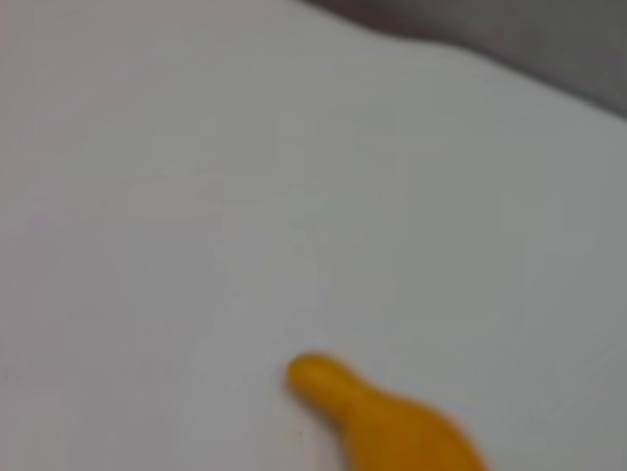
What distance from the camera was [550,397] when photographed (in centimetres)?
34.9

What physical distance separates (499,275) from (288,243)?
0.302 ft

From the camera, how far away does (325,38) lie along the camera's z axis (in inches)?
17.21

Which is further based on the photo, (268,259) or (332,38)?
(332,38)

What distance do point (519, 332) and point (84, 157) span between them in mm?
191

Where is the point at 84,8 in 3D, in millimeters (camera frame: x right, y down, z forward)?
(-105, -104, 407)

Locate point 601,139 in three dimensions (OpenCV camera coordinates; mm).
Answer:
(145, -48, 446)

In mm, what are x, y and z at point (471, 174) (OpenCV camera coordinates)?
(73, -28, 408)

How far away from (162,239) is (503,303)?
14.3 cm

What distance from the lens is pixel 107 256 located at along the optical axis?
0.34 meters

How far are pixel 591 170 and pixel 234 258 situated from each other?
7.44 inches

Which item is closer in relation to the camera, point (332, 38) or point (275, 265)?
point (275, 265)

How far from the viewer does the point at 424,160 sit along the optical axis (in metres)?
0.41

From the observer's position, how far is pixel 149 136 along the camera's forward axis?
0.37m

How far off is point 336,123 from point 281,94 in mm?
29

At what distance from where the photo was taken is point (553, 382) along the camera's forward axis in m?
0.35

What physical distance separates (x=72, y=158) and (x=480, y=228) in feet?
0.58

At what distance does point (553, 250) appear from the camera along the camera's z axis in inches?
15.50

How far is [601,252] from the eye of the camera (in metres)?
0.40

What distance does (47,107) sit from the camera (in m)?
0.37
